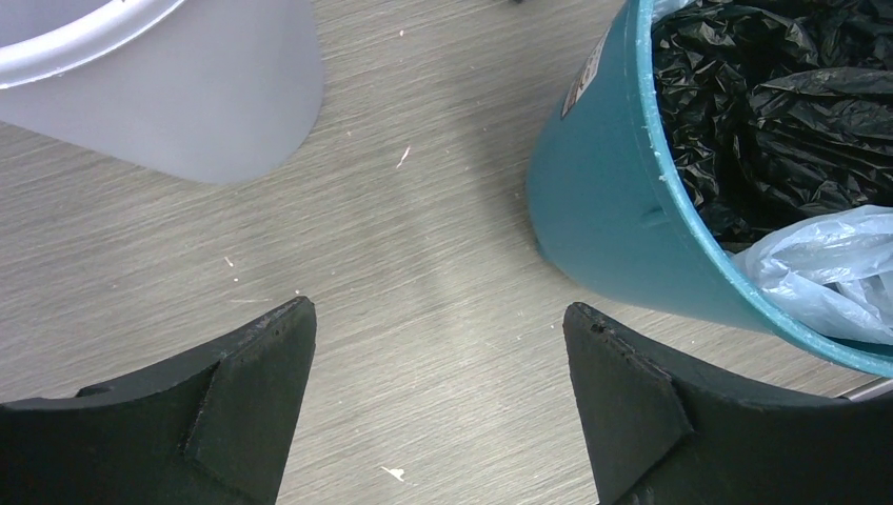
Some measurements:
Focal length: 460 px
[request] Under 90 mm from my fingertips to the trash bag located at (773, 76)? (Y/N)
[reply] N
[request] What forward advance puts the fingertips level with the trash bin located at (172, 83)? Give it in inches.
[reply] 4.4 in
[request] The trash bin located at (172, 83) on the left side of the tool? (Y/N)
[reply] Y
